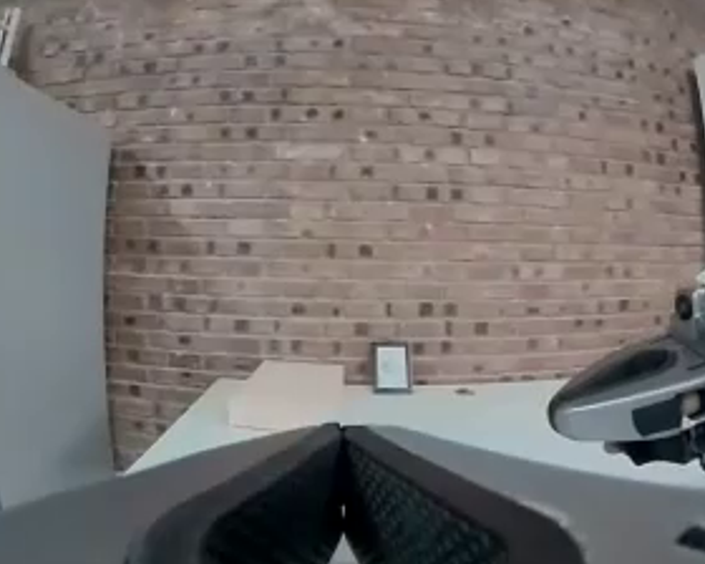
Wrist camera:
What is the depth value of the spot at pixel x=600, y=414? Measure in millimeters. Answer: Roughly 207 mm.
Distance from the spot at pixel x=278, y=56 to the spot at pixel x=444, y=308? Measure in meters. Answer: Roughly 0.928 m.
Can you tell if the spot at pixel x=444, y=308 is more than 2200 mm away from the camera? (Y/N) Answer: N.
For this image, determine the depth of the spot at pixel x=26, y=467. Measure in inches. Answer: Roughly 25.8 in.
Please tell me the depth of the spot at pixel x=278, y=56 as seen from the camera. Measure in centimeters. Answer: Roughly 103.8 cm.
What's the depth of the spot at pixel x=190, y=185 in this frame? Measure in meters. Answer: Roughly 1.059 m.
